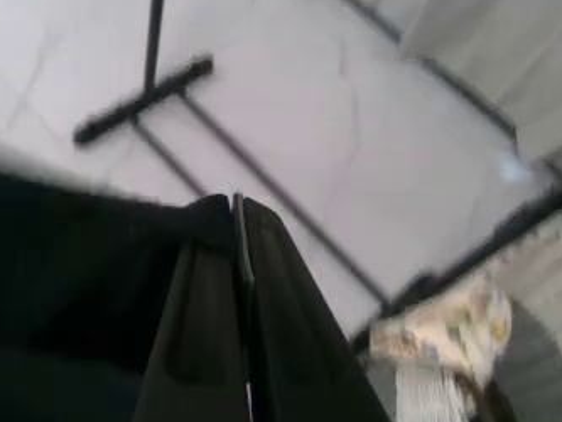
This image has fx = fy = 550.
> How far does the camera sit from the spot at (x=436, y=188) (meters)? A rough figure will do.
The depth is 1.40 m.
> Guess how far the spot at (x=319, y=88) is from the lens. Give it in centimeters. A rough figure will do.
About 145 cm from the camera.
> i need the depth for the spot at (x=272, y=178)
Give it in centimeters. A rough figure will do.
It's about 128 cm away.
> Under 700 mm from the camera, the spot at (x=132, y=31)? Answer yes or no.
No
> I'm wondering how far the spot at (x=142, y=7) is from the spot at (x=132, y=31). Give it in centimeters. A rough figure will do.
Best guess: 9 cm.
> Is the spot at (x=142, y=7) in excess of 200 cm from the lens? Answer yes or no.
No
